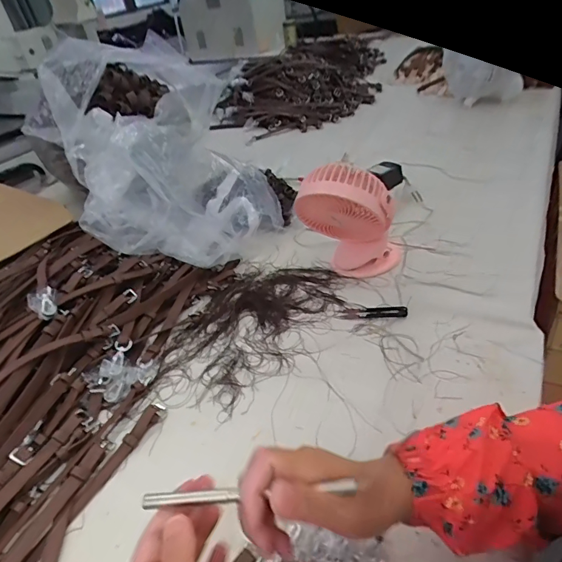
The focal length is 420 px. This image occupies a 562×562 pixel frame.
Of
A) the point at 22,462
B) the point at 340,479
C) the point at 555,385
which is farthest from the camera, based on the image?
the point at 555,385

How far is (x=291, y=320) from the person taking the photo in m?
0.63

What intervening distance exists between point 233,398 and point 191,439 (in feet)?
0.23

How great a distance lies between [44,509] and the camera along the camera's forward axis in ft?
1.48

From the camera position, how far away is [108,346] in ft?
2.00

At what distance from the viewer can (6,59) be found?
50.14 inches

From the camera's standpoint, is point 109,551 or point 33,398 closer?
point 109,551

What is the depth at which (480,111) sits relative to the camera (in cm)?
103.7

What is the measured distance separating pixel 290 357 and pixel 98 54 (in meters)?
0.71

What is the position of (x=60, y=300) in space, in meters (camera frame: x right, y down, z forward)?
(-0.324, 0.029, 0.622)

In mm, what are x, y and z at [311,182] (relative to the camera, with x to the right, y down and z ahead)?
(42, -136, 586)

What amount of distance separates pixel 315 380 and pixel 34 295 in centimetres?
41.9

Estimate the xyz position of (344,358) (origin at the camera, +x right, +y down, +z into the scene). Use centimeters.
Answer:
(8.4, 10.3, 56.0)

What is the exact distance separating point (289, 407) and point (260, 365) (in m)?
0.07

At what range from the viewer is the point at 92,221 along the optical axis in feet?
2.27

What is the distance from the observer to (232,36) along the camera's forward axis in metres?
1.84

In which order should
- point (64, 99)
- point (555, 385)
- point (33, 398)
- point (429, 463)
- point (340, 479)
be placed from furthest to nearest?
point (555, 385) → point (64, 99) → point (33, 398) → point (429, 463) → point (340, 479)

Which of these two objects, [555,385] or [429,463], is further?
[555,385]

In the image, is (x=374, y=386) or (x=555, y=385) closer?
(x=374, y=386)

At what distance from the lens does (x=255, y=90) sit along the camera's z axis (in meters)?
1.31

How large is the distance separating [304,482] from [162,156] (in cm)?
59.8

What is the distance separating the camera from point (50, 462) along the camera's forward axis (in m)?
0.48

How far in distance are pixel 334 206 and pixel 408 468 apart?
0.36 metres
